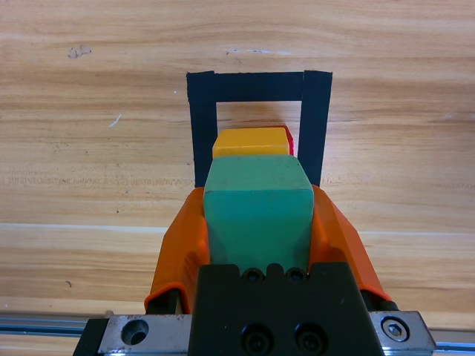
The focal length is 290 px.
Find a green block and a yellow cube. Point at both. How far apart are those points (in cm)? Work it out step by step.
Green block: pixel (257, 196), depth ≈ 11.4 cm
Yellow cube: pixel (261, 140), depth ≈ 15.6 cm
Offset across the image ≈ 2.8 cm
Depth offset = 15.6 - 11.4 = 4.2 cm
Distance = √(offset across the image² + depth offset²) = √(2.8² + 4.2²) = 5.0 cm
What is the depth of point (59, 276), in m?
0.294
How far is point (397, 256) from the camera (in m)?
0.261
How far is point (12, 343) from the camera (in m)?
0.339
